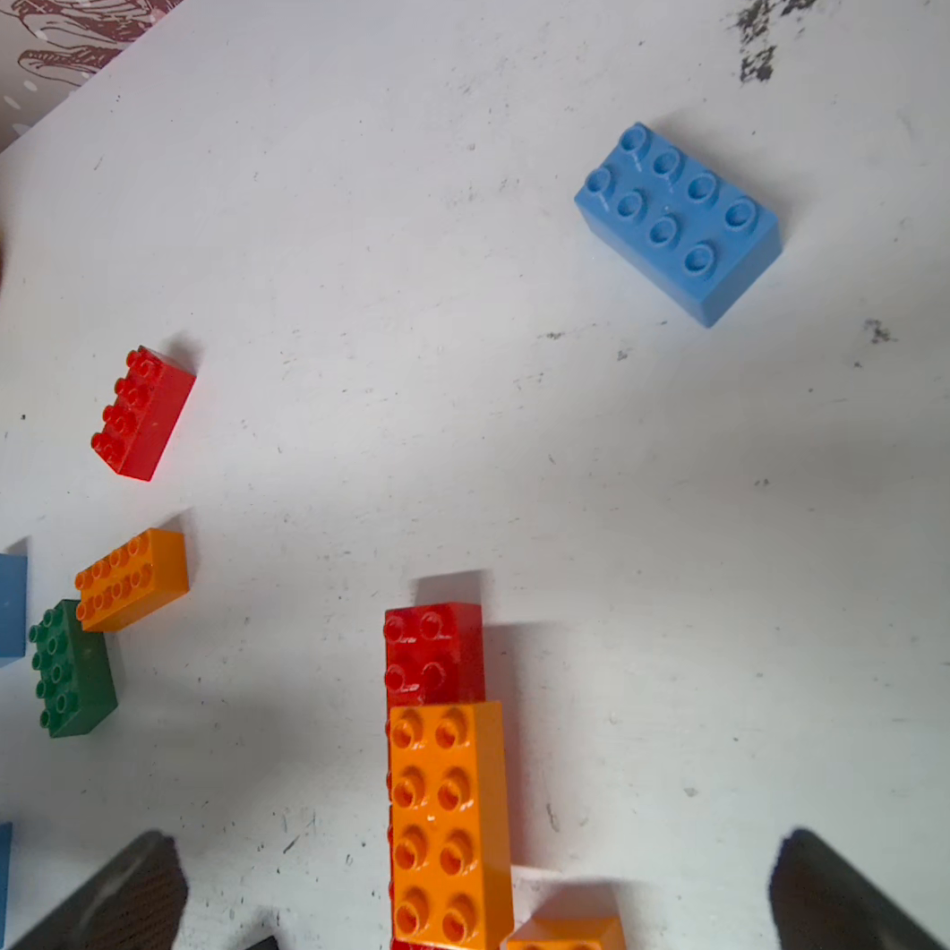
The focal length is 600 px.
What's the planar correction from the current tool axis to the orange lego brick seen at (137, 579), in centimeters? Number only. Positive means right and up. (-17.3, -7.3)
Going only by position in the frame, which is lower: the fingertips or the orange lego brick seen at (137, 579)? the fingertips
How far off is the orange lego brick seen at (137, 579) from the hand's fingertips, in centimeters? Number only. 27.1
